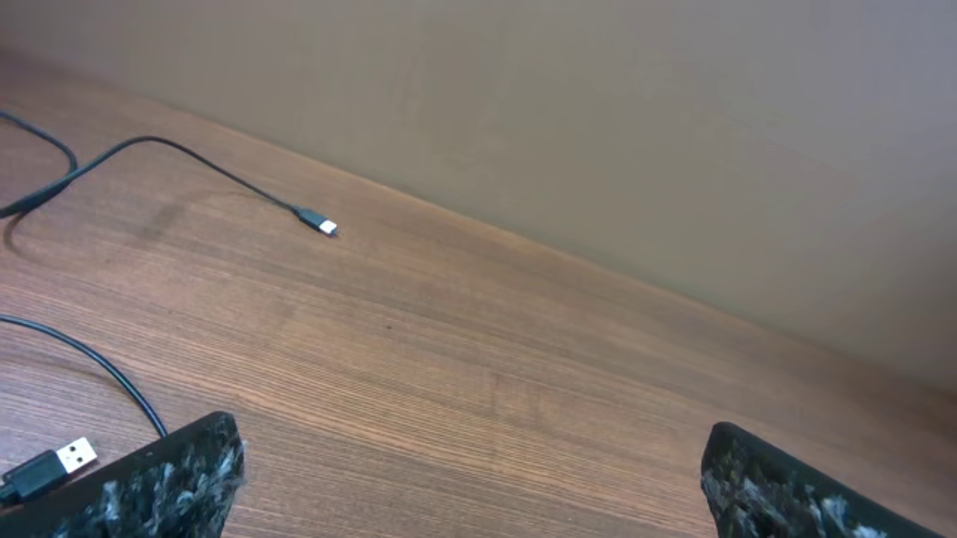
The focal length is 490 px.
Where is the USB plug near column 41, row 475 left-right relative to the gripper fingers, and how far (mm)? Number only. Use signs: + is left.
190
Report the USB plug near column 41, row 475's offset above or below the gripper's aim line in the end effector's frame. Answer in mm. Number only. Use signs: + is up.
-101
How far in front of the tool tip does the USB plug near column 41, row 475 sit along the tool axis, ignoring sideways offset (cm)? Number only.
8
